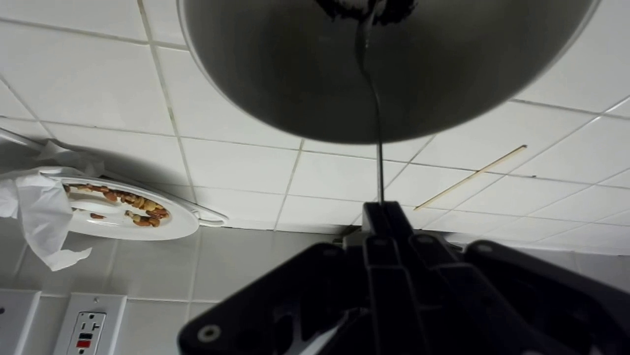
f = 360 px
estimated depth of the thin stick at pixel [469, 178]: 0.391 m
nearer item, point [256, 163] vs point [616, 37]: point [616, 37]
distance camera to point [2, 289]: 0.474 m
